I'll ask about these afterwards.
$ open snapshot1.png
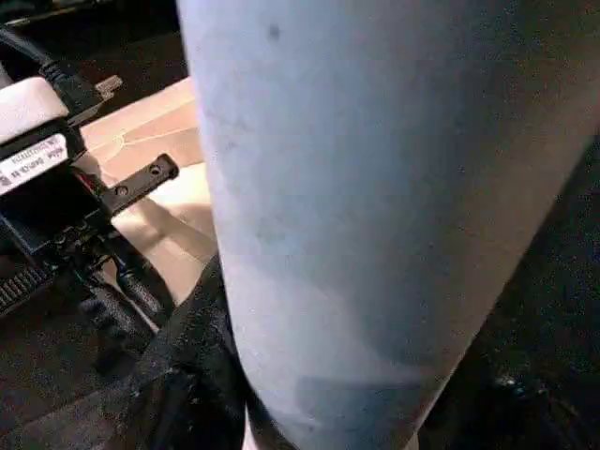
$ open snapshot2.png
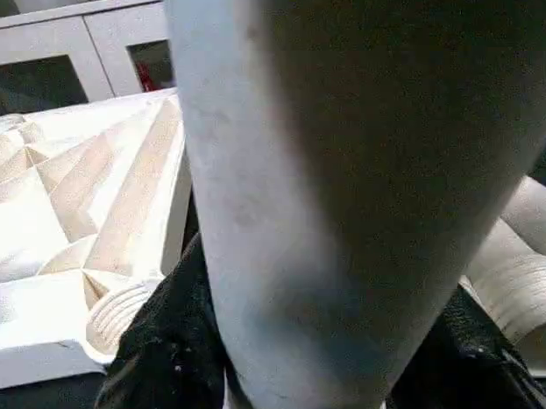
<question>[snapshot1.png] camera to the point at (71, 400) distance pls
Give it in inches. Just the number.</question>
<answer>7.4</answer>
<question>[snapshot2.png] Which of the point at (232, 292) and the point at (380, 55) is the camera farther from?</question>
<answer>point at (232, 292)</answer>
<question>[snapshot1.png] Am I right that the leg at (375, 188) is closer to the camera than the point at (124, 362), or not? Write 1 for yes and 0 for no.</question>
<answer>1</answer>
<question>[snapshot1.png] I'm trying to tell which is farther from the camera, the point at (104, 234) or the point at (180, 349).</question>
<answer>point at (104, 234)</answer>
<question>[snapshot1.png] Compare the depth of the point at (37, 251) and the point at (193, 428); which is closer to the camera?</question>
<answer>point at (193, 428)</answer>
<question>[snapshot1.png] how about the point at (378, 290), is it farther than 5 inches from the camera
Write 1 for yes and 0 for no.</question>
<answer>0</answer>
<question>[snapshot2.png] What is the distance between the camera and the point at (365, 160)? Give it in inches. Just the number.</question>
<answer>1.7</answer>
